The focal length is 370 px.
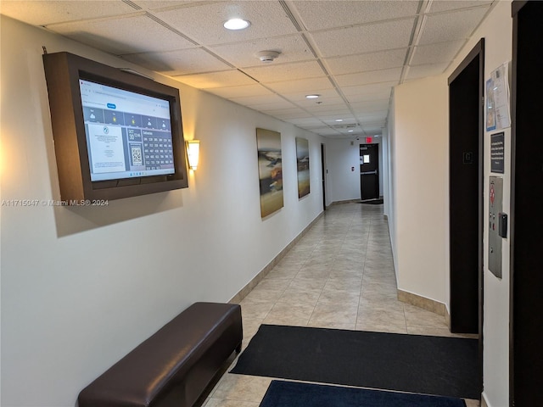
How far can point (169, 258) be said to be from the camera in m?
2.98

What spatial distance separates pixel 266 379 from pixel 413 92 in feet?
9.97

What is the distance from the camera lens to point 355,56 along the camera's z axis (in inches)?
105

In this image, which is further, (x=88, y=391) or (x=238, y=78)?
(x=238, y=78)

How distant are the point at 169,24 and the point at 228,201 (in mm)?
2433

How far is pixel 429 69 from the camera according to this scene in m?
3.22

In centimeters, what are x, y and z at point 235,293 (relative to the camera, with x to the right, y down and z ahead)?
(-42, 105, 432)

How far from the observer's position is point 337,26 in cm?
205

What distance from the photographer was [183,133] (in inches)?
126

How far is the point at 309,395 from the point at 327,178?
1043 centimetres

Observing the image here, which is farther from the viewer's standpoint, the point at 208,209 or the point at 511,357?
the point at 208,209

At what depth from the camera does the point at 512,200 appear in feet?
5.51

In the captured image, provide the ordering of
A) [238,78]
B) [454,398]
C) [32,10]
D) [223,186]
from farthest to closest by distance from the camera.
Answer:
1. [223,186]
2. [238,78]
3. [454,398]
4. [32,10]

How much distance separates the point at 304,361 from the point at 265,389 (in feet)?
1.56

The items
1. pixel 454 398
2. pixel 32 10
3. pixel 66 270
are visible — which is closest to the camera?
pixel 32 10

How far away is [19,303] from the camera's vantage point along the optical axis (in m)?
1.72

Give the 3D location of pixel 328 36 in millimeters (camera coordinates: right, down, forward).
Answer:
(340, -989, 2205)

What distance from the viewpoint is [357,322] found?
3744 mm

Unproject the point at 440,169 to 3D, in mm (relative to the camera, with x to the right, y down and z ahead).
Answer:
(1656, -336, 3637)

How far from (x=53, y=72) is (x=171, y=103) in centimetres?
97

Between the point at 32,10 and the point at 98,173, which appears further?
the point at 98,173

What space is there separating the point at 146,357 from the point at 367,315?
2.39 m

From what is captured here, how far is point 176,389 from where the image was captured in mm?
2168
